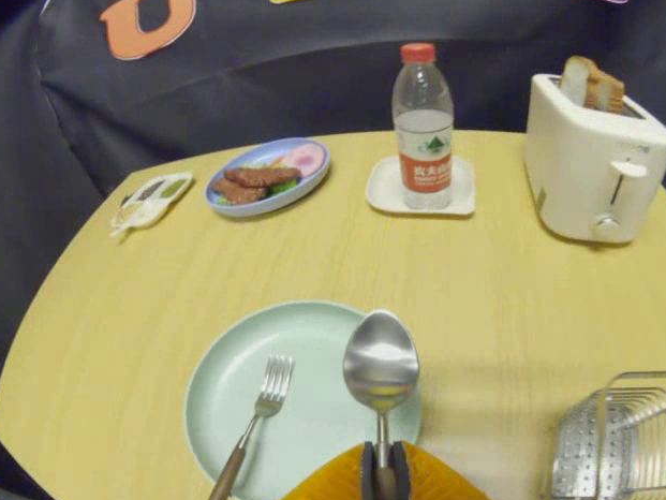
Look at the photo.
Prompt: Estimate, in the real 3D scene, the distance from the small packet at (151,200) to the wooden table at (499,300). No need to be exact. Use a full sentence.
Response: Taking depth into account, the small packet at (151,200) and the wooden table at (499,300) are 24 inches apart.

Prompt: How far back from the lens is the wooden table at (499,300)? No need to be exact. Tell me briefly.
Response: The depth of the wooden table at (499,300) is 12 inches.

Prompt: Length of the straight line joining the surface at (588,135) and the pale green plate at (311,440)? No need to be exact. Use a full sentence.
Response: The segment joining the surface at (588,135) and the pale green plate at (311,440) has a length of 15 inches.

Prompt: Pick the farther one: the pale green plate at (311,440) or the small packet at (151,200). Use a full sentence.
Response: Looking at the pale green plate at (311,440) and the small packet at (151,200), the one further back is the small packet.

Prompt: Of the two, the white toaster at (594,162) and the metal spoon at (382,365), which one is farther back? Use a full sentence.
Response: When the white toaster at (594,162) and the metal spoon at (382,365) are compared by camera distance, the farther is the white toaster.

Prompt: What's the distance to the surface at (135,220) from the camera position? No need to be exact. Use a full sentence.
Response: The camera is separated from the surface at (135,220) by 22 inches.

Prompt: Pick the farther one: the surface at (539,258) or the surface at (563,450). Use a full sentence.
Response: Given the surface at (539,258) and the surface at (563,450), the farther one from the lens is the surface at (539,258).

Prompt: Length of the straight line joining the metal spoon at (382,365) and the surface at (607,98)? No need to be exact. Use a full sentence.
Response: The actual distance between the metal spoon at (382,365) and the surface at (607,98) is close to 15 inches.

